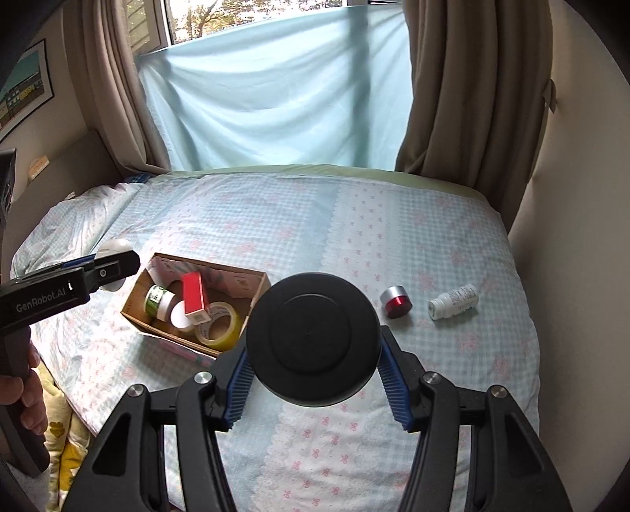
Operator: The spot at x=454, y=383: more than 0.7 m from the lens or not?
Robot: no
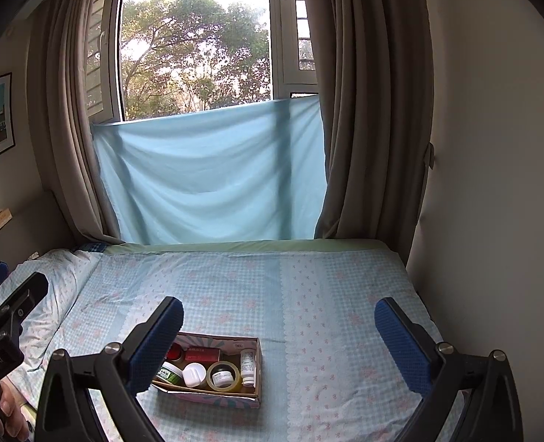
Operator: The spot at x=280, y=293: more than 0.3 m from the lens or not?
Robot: yes
